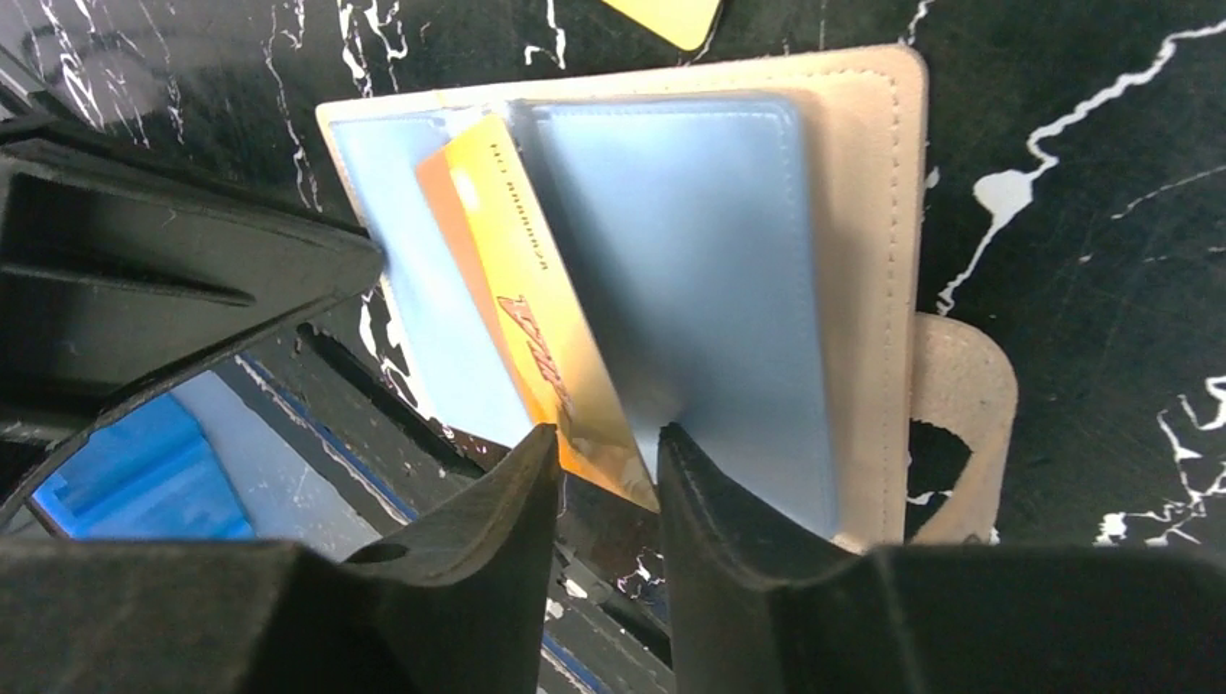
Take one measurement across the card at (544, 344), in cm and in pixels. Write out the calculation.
True span ~ 8.6 cm
Endpoints: (456, 137), (606, 488)
Span in the image = sqrt((606 - 456)**2 + (488 - 137)**2) = 382 px
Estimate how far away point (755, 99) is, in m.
0.093
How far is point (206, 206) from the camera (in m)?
0.146
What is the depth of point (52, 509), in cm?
45.6
